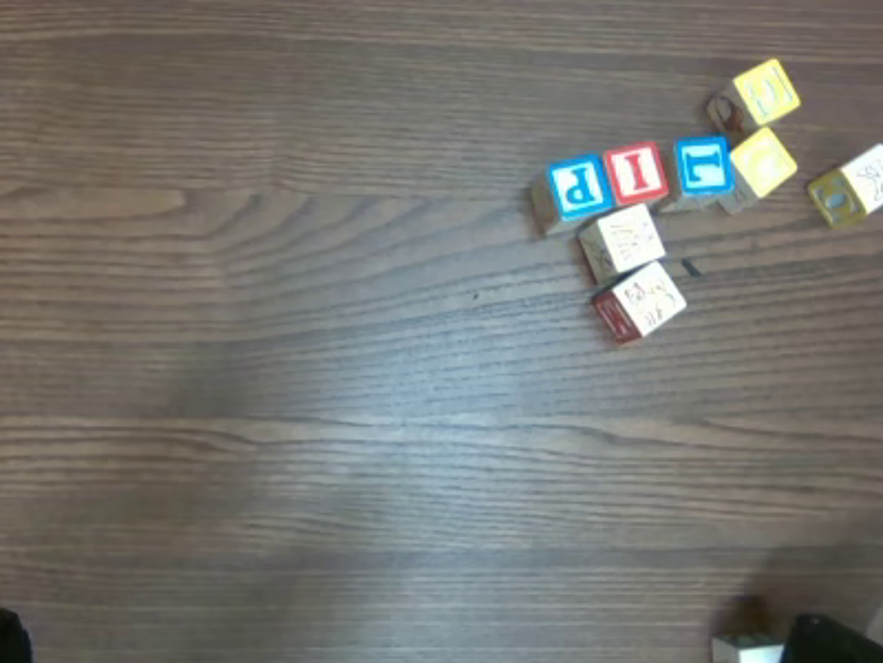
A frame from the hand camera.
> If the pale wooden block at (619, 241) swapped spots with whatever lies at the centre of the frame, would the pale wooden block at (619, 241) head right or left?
left
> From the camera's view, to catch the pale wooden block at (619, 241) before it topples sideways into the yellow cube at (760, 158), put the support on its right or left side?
right
